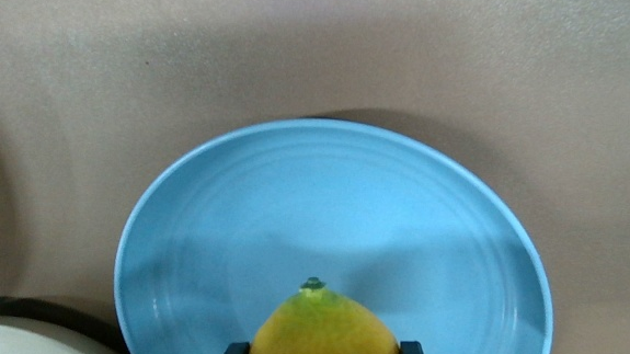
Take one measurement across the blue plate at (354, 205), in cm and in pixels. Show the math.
Real size ≈ 18.0 cm
Opposite edges: (118, 251), (545, 273)
Apparent size = √((545 − 118)² + (273 − 251)²) = 428 px
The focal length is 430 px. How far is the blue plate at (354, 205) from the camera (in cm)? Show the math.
Distance = focal length × real size / apparent size = 430 × 18.0 / 428 = 18.1 cm
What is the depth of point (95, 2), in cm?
17.7
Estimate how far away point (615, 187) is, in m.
0.179
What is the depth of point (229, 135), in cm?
16.8
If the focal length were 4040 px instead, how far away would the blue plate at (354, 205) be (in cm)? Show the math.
Distance = focal length × real size / apparent size = 4040 × 18.0 / 428 = 169.9 cm
